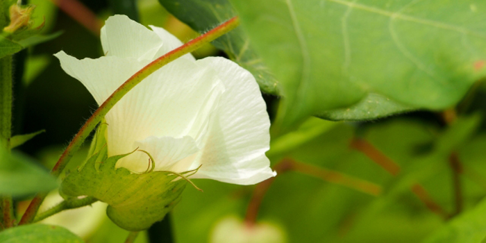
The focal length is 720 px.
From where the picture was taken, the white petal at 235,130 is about 22 centimetres away.
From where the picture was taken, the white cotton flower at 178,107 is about 22 centimetres away.
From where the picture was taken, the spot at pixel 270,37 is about 18 centimetres away.
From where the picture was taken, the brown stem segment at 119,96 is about 20 centimetres away.
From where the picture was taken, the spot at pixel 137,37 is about 22 centimetres away.
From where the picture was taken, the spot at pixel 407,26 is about 20 centimetres away.
